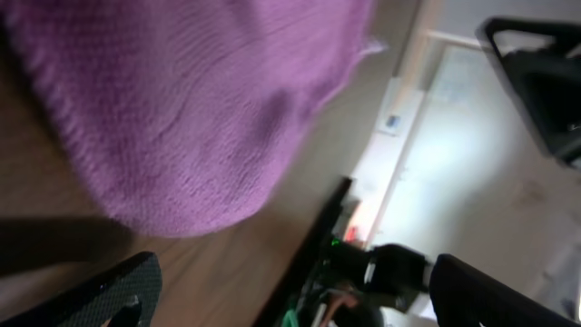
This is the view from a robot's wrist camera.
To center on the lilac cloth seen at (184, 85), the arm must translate left.
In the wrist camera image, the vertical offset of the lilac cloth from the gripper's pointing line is 5.7 cm up.
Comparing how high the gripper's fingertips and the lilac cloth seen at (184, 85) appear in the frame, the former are lower.
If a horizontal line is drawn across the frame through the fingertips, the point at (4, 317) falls below it.
